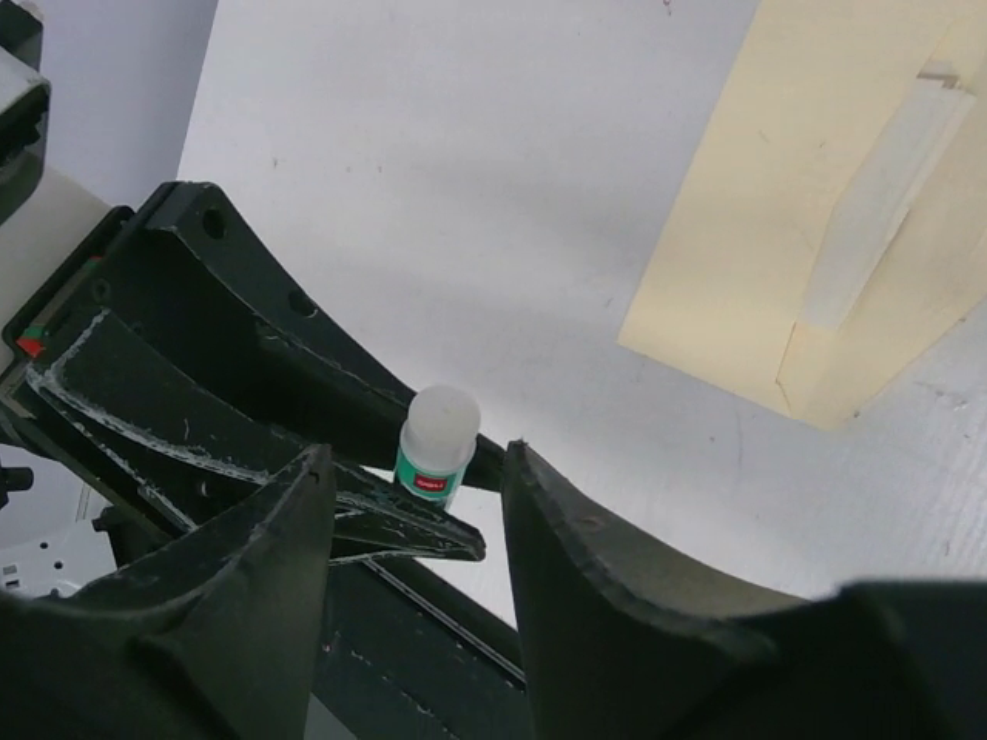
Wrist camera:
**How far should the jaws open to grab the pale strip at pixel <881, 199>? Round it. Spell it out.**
three centimetres

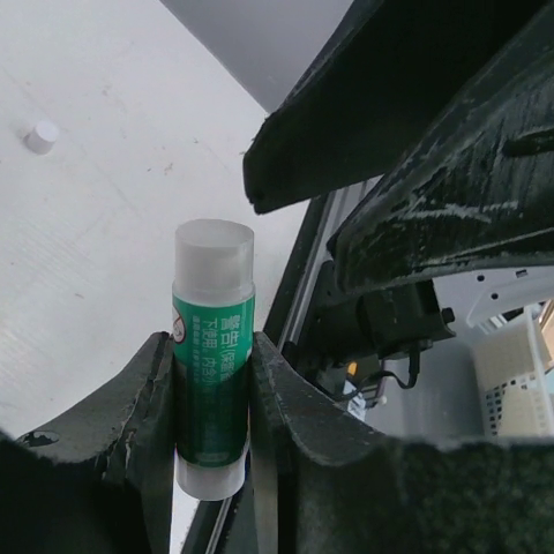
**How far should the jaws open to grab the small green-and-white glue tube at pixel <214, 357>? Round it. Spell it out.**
two centimetres

